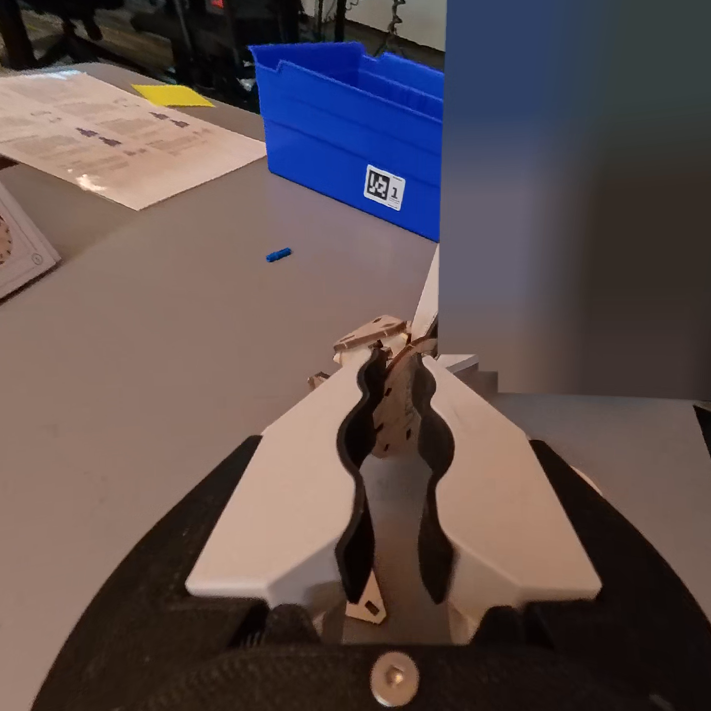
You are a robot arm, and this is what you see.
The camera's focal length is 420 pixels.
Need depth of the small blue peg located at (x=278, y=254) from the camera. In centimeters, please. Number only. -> 35.2
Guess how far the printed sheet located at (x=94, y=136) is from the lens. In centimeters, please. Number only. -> 46.6
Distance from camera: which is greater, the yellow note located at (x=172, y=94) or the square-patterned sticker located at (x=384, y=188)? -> yellow note
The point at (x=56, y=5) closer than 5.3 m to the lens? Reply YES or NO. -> YES
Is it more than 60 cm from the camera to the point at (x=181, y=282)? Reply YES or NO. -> NO
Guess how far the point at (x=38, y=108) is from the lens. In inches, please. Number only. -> 19.3
